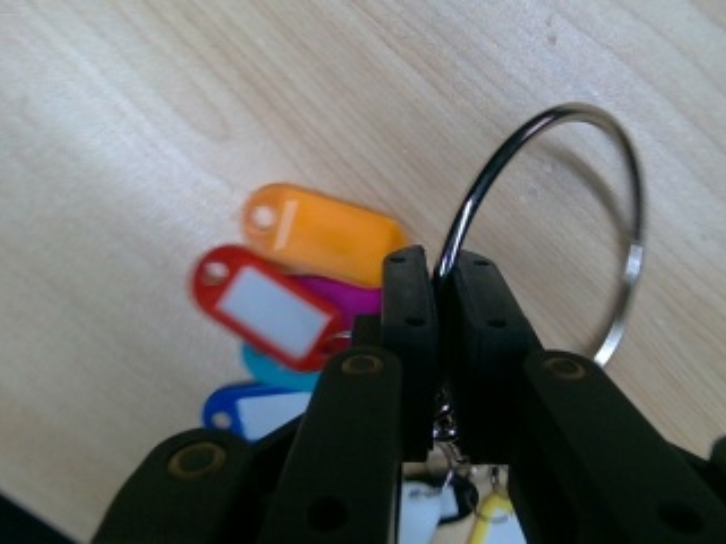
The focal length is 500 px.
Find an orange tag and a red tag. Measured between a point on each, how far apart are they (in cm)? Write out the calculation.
Orange tag: pixel (330, 239), depth ≈ 13.8 cm
Red tag: pixel (255, 300), depth ≈ 13.9 cm
Gap in the image plane ≈ 2.7 cm
Depth gap = 13.9 − 13.8 = 0.1 cm
Straight-line distance = √(gap in the image plane² + depth gap²) = √(2.7² + 0.1²) = 2.7 cm
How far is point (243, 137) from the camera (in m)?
0.136
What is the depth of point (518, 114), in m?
0.137
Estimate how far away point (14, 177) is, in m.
0.136
